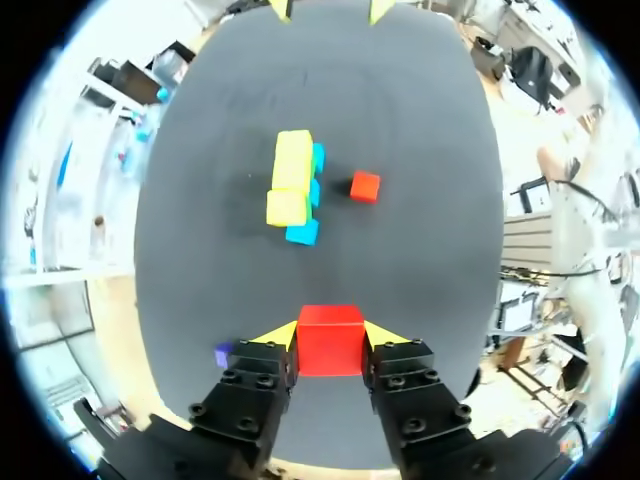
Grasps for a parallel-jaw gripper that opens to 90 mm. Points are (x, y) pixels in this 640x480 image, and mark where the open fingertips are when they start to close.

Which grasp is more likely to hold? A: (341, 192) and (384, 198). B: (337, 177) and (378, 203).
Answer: A

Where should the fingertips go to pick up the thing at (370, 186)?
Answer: [[344, 186], [383, 195]]

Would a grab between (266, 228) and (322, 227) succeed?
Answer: No

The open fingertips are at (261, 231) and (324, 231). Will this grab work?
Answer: No

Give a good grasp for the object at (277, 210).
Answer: [[265, 183], [331, 181]]

